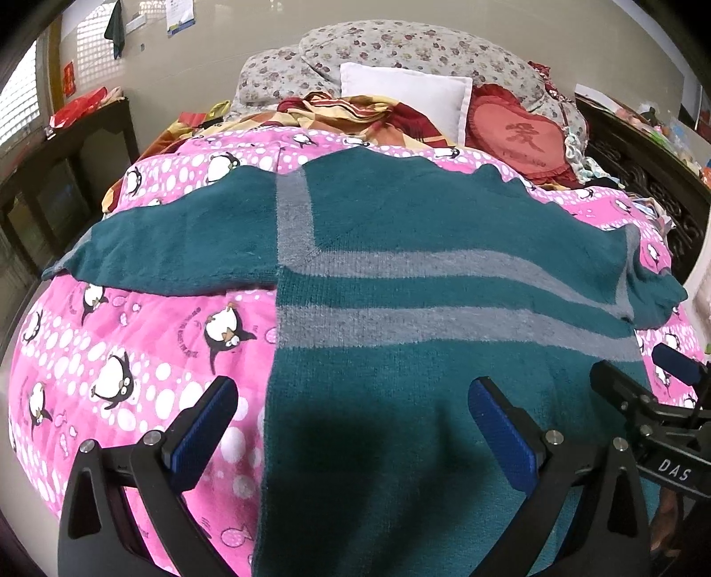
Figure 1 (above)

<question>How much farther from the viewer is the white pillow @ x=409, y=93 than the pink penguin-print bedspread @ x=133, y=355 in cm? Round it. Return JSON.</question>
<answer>{"value_cm": 45}</answer>
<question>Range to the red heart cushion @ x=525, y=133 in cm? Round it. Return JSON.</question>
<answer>{"value_cm": 59}</answer>
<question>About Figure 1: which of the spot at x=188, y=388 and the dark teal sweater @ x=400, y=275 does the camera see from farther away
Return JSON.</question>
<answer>{"value": "dark teal sweater @ x=400, y=275"}</answer>
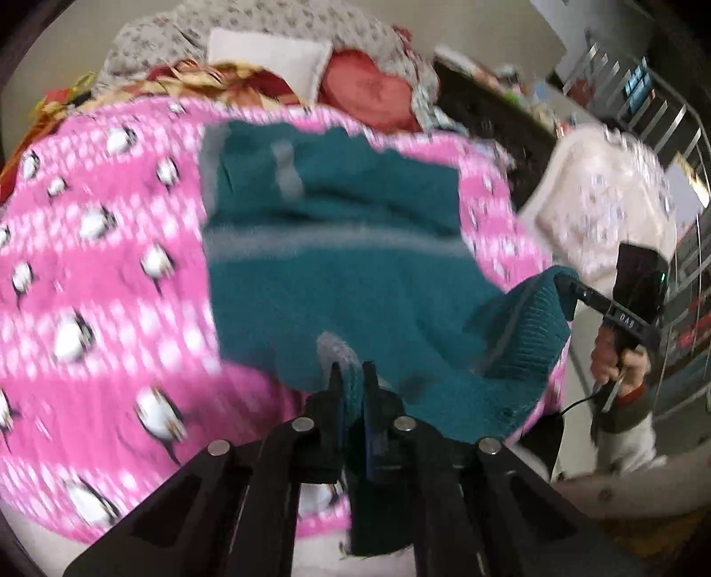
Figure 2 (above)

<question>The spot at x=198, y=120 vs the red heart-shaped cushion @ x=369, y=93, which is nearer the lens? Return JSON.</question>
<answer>{"value": "spot at x=198, y=120"}</answer>
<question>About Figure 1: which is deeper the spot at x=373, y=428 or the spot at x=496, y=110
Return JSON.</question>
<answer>{"value": "spot at x=496, y=110"}</answer>
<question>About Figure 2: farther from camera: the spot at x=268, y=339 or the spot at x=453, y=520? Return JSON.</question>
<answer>{"value": "spot at x=268, y=339"}</answer>
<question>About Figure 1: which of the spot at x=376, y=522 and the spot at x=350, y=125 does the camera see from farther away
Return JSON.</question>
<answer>{"value": "spot at x=350, y=125"}</answer>
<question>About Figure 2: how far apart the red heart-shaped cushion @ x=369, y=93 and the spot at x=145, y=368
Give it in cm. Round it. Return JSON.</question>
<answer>{"value_cm": 96}</answer>
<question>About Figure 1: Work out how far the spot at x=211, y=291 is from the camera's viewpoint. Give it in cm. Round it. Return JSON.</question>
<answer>{"value_cm": 21}</answer>
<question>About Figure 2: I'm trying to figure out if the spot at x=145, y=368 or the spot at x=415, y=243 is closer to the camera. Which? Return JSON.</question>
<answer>{"value": "spot at x=145, y=368"}</answer>
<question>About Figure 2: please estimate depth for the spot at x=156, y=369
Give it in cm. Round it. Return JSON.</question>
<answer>{"value_cm": 16}</answer>
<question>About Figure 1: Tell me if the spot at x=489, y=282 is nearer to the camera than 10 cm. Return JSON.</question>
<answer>{"value": false}</answer>
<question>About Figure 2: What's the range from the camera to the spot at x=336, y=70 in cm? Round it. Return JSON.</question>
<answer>{"value_cm": 69}</answer>
